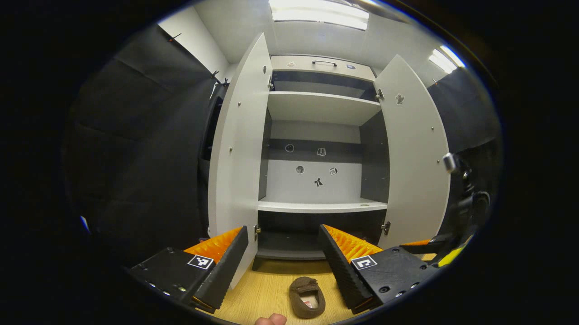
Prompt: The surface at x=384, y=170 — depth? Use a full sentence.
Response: The surface at x=384, y=170 lies at roughly 19.4 inches from the camera.

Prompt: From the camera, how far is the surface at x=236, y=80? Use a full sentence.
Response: Measured from the camera, the surface at x=236, y=80 is 8.6 inches away.

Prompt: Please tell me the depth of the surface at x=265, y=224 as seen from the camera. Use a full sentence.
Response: The surface at x=265, y=224 lies at roughly 26.3 inches from the camera.

